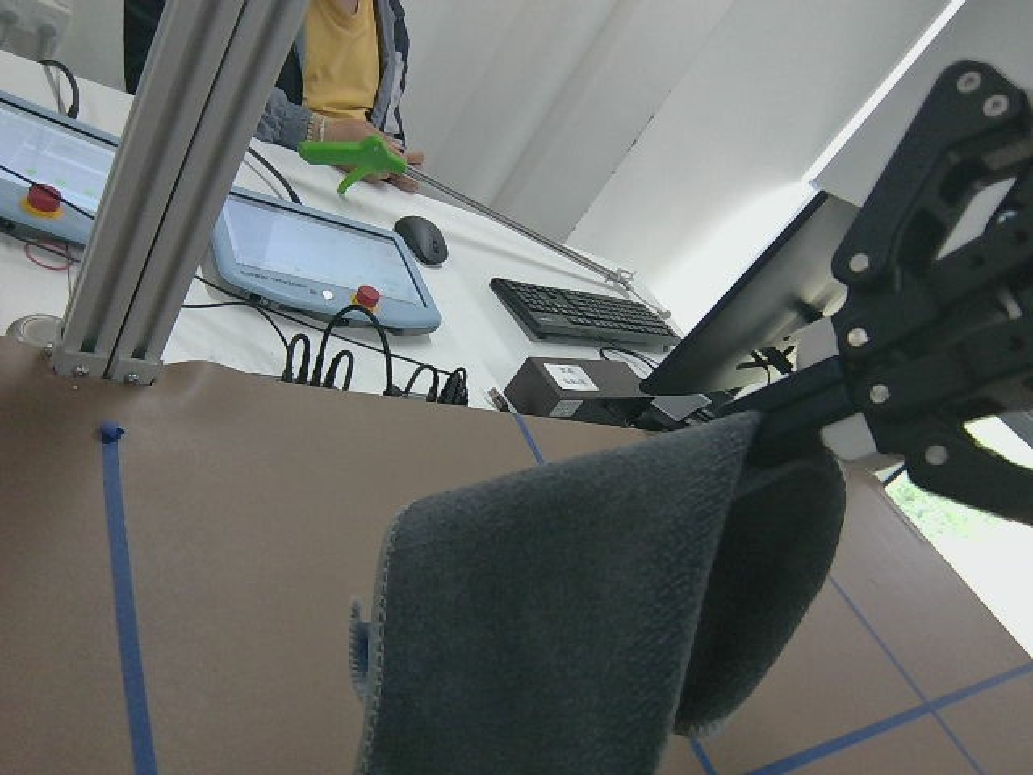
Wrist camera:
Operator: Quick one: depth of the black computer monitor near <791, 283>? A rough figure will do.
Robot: About 94 cm.
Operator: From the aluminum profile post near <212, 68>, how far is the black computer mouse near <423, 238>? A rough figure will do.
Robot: Estimated: 78 cm.
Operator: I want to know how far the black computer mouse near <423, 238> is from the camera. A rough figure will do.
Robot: Depth: 119 cm.
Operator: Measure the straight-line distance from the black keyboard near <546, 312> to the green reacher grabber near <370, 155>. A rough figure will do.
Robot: Approximately 37 cm.
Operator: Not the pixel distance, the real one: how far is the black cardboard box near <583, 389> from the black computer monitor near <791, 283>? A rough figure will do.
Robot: Around 30 cm, point to point.
